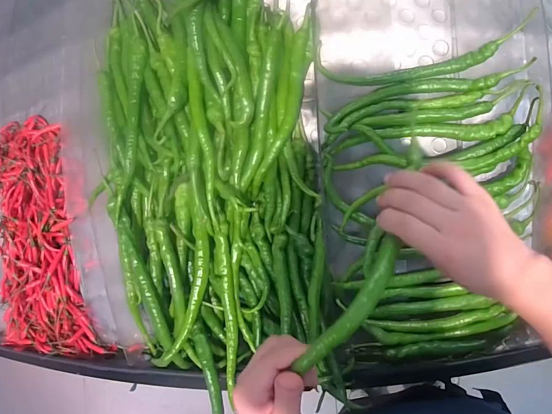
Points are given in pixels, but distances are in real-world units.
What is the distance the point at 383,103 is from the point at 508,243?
237 millimetres

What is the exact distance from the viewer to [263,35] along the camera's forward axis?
445 mm

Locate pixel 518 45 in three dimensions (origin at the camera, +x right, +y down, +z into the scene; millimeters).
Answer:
(316, -229, 406)

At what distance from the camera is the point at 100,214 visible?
618 mm

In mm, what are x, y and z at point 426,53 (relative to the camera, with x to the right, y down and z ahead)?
(189, -208, 447)

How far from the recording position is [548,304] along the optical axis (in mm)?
246

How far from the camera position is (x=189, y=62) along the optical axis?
428 mm

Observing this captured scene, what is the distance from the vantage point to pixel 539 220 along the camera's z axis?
0.412m

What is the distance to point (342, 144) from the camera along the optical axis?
448 millimetres

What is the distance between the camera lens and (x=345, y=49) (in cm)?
45.9

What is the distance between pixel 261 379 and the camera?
0.273 meters

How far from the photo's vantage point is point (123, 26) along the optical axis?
0.492m

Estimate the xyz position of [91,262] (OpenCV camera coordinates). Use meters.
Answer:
(-0.322, 0.088, 0.591)
